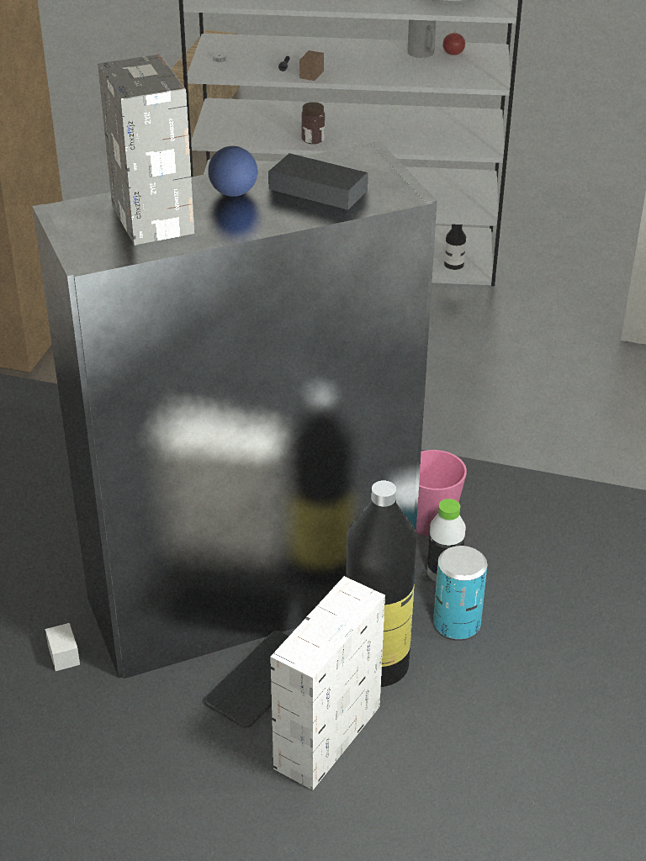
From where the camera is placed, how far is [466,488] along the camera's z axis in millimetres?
2166

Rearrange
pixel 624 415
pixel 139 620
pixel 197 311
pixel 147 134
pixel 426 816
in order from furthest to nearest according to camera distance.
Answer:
pixel 624 415 > pixel 139 620 > pixel 426 816 > pixel 197 311 > pixel 147 134

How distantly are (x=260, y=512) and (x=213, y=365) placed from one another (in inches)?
9.87

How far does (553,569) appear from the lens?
6.648 ft

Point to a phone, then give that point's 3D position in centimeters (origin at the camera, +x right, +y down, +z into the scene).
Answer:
[247, 685], at (-10.0, 33.8, 184.0)

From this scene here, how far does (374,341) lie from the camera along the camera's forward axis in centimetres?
168.1

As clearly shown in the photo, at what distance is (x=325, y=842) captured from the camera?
166.0 cm

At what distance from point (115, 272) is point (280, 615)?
2.032 feet

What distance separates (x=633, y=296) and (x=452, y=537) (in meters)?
1.825

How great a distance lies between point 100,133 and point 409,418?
3113 millimetres

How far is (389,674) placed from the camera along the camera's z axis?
1.839 meters

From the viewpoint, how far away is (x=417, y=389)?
175.6cm

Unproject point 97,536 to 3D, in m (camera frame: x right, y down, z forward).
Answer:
(-0.278, 0.130, 1.720)

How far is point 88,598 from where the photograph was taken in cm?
196.4

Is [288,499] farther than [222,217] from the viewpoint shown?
Yes

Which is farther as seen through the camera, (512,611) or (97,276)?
(512,611)

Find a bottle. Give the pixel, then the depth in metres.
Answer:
(386, 572), 1.718 metres

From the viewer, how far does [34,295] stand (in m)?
3.501

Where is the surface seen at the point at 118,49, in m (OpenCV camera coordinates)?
(-0.758, -1.411, 5.147)
